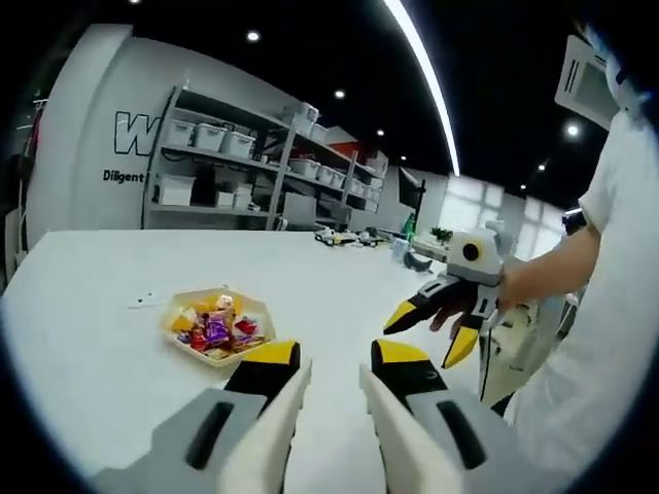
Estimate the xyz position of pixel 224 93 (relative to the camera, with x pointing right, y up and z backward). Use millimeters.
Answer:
(-1347, 1899, -1945)

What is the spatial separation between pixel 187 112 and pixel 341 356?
2715 mm

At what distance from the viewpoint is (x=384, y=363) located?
0.261ft

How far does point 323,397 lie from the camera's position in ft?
0.831

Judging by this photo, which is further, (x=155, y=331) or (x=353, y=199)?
(x=353, y=199)

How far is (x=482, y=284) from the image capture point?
227 mm

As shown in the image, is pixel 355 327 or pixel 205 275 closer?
pixel 355 327

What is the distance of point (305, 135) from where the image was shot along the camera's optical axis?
8.429 feet

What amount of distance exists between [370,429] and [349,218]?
3.200 metres

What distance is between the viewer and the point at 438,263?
5.110 ft

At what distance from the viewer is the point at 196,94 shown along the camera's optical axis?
130.9cm

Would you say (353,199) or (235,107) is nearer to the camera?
(235,107)

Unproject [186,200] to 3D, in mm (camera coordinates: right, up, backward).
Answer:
(-1419, 447, -1722)

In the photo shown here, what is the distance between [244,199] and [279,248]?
5.853 feet

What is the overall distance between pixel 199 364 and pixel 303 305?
306 millimetres

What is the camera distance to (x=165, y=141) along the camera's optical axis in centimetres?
134.7

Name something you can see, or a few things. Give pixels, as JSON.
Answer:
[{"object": "tan hexagonal tray", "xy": [177, 312]}, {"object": "white table", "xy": [94, 267]}]

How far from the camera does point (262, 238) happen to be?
3.555 ft
